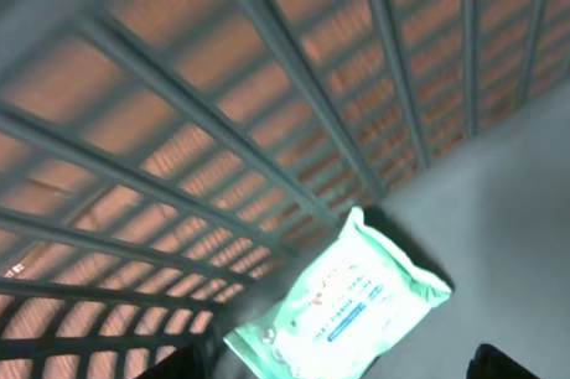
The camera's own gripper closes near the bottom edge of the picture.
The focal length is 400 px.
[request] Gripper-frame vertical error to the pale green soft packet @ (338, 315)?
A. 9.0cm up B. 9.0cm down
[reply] B. 9.0cm down
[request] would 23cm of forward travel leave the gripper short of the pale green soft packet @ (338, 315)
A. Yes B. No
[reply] B. No
